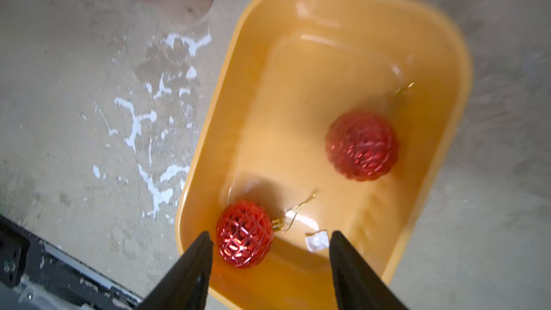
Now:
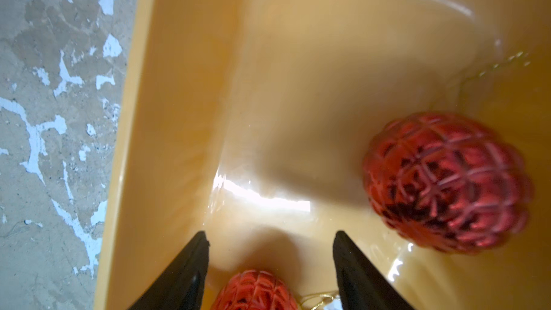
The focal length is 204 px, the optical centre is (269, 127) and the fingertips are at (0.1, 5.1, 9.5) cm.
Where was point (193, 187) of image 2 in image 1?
[230, 155]
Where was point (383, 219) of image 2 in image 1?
[332, 163]
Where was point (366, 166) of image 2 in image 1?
[327, 139]
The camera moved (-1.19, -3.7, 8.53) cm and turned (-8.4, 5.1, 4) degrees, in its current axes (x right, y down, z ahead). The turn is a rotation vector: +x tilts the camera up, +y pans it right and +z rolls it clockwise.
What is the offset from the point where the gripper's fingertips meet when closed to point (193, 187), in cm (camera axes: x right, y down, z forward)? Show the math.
In image 1: (230, 155)
Lens distortion: small
Without the rotation = (230, 155) rotated by (8.4, -5.1, -4) degrees = (212, 129)
Parallax in y = 129 - 187 = -58 px
Pixels from centre = 129 - 127 = 2 px
Depth = (focal length · move down - pixels from centre · move ahead) / parallax = (204 · (-3.7) - 2 · 8.53) / (-58) = (-754.8 - 17.06) / (-58) = -771.86 / (-58) = 13.3 cm
Right of the camera ≈ -4.9 cm
Down from the camera ≈ 3.6 cm
Offset = (right, down, depth) - fingertips = (-4.9, 3.6, 13.3) - (0.1, 5.1, 9.5) = (-5.0, -1.5, 3.8) cm
Is that point where the fingertips would close? no
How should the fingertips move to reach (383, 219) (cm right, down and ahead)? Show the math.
In image 1: (332, 163)
Lens distortion: small
Without the rotation = (332, 163) rotated by (8.4, -5.1, -4) degrees = (313, 129)
Parallax in y = 129 - 219 = -90 px
Pixels from centre = 129 - 127 = 2 px
Depth = (focal length · move down - pixels from centre · move ahead) / parallax = (204 · (-3.7) - 2 · 8.53) / (-90) = (-754.8 - 17.06) / (-90) = -771.86 / (-90) = 8.6 cm
Right of the camera ≈ 4.8 cm
Down from the camera ≈ 3.6 cm
Offset = (right, down, depth) - fingertips = (4.8, 3.6, 8.6) - (0.1, 5.1, 9.5) = (4.7, -1.5, -0.9) cm
Is that point where the fingertips would close? maybe
